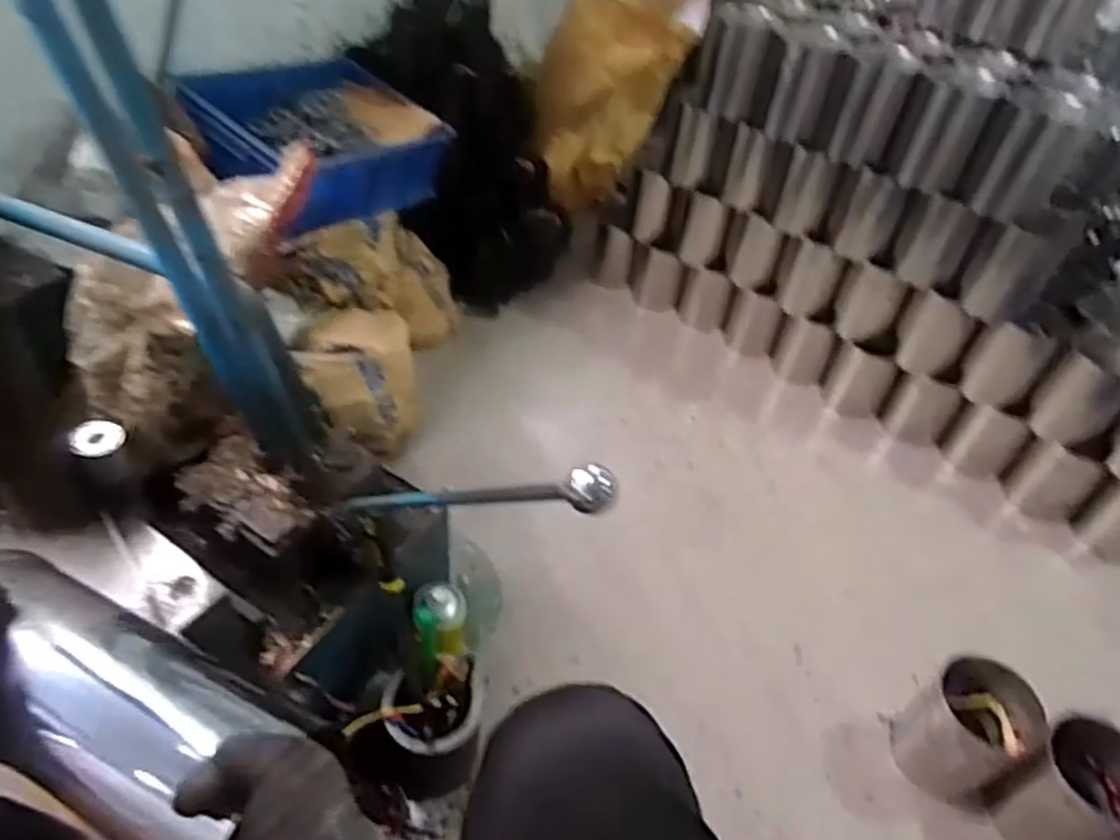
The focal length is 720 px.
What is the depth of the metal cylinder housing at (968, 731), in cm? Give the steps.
Endpoints: (916, 787), (1025, 680)
Physical span ≈ 19.5 cm
Apparent span = sqrt((1025 - 916)^2 + (787 - 680)^2) = 153 px
Distance from the camera = focal length * physical span / apparent span = 720 * 19.5 / 153 = 91.8 cm
